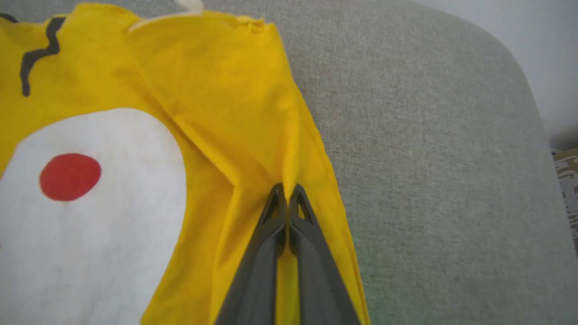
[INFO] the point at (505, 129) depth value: 163 mm.
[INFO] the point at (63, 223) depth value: 86 mm.
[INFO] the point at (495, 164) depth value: 148 mm.
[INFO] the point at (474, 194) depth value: 135 mm.
